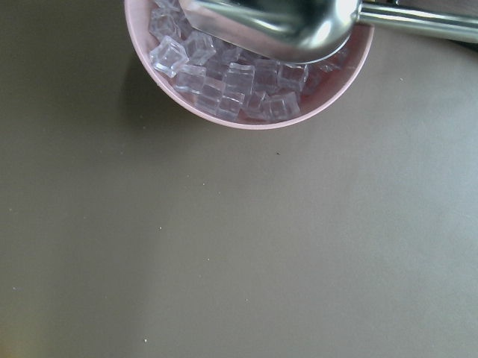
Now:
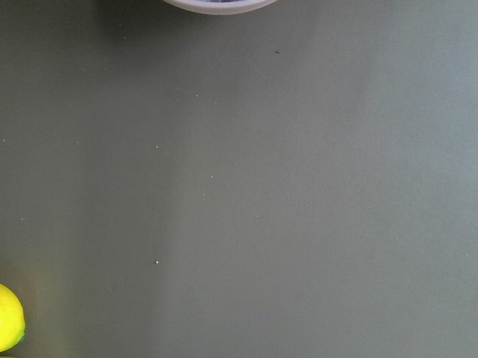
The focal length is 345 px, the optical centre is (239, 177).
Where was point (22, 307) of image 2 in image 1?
out of view
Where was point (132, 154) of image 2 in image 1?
[136, 233]
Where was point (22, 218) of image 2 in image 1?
[15, 288]
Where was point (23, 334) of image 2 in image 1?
out of view
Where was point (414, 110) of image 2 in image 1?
[390, 213]
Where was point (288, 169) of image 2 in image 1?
[280, 257]
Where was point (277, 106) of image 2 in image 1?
[274, 199]
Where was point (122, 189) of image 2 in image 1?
[121, 265]
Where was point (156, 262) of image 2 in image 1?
[144, 340]
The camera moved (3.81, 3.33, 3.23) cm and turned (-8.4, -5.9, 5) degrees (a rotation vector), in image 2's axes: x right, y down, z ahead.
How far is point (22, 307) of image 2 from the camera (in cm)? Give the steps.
In image 1: out of view, so can't triangulate
Estimated depth ≈ 35.0 cm
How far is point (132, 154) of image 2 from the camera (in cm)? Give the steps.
In image 1: (136, 233)
Lens distortion: small
With the camera's turn undone = (136, 233) rotated by (8.4, 5.9, -5) degrees = (178, 188)
Parallax in x = 178 - 132 = 46 px
Pixels from centre = 178 - 239 = -61 px
Depth = (focal length × move right - pixels from centre × move ahead) / parallax = (345 × 3.81 - (-61) × 3.23) / 46 = (1314.45 - (-197.03)) / 46 = 1511.48 / 46 = 32.9 cm
